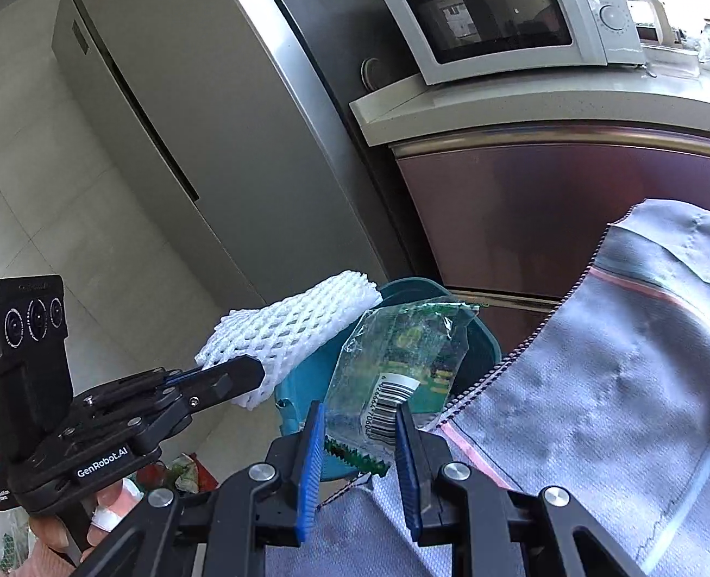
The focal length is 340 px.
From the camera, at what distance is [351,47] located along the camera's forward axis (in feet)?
1.716

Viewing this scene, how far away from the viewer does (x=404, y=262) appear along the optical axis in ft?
2.234

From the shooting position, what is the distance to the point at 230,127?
55.2 centimetres

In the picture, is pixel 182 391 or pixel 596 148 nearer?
pixel 182 391

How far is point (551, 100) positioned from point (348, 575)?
50.1cm

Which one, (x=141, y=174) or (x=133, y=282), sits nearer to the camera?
(x=141, y=174)

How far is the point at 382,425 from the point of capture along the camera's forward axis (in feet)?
0.370

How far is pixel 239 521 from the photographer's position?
0.181 feet

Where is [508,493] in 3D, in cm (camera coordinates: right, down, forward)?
(3.9, 5.0, 6.6)

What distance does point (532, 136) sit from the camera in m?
0.375

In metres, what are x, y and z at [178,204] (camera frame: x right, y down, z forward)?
(-0.535, -0.272, 0.906)

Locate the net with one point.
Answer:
(294, 327)

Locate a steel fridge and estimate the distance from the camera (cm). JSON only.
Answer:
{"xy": [180, 115], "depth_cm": 59.5}

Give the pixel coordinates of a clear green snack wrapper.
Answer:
(400, 371)

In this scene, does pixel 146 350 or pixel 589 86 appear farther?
pixel 146 350

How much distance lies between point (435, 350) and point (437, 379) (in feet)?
0.036

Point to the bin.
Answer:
(482,344)

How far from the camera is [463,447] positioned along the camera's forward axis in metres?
0.149

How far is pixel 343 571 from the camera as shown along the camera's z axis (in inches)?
4.78

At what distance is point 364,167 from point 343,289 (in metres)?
0.428

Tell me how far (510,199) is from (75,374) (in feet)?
4.752

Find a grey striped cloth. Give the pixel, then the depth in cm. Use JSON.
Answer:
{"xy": [626, 414], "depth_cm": 11.6}
